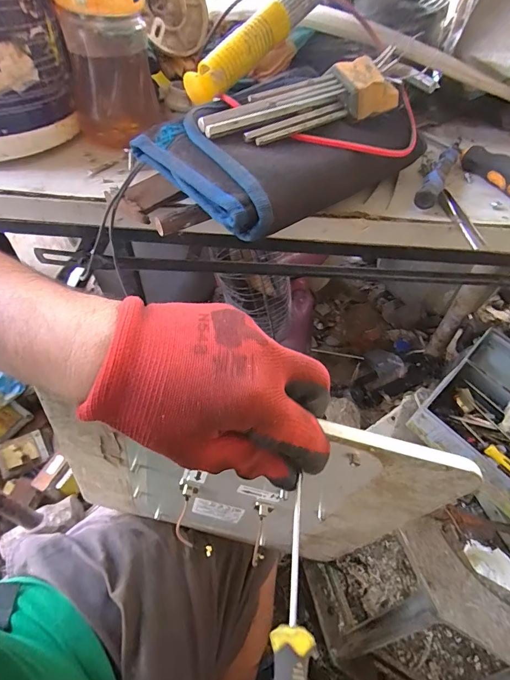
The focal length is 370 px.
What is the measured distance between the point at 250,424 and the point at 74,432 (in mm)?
184

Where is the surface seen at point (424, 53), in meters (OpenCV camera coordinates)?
(0.169, -0.285, 0.373)

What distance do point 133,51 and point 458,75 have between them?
1.069 ft

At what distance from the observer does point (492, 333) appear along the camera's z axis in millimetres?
699

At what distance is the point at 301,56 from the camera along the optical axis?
39.2 cm

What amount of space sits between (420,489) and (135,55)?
43.9 cm

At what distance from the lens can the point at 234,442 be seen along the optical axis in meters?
0.200

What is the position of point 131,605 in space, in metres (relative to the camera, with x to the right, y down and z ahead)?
(-0.122, 0.264, 0.367)

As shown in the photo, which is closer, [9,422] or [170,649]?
[170,649]

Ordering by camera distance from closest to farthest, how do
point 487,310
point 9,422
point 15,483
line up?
1. point 15,483
2. point 9,422
3. point 487,310

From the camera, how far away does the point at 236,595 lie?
1.405 ft

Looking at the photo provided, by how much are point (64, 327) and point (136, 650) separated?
341mm

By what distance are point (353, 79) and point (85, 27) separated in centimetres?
23.5

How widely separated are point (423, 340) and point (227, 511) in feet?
3.175

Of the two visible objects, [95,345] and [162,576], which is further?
[162,576]

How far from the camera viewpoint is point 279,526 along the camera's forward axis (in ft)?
1.281

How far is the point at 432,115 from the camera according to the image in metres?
0.483

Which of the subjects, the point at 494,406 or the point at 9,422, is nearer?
the point at 494,406

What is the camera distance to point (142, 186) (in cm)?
33.5

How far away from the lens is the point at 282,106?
11.51 inches

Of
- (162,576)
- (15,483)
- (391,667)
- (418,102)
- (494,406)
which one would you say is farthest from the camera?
(15,483)

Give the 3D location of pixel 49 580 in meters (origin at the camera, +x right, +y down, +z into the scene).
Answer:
(-0.212, 0.247, 0.380)

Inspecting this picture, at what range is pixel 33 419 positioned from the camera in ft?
3.005
